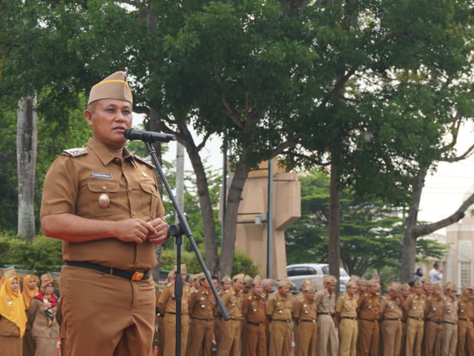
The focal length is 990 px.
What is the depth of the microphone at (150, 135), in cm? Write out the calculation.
Opposite edges: (123, 134), (176, 138)
True span parallel to the image plane ≈ 27.7 cm
Span in pixels = √((176 − 123)² + (138 − 134)²) = 53 px
Depth = focal length × true span / span in pixels = 990 × 27.7 / 53 = 517.4 cm
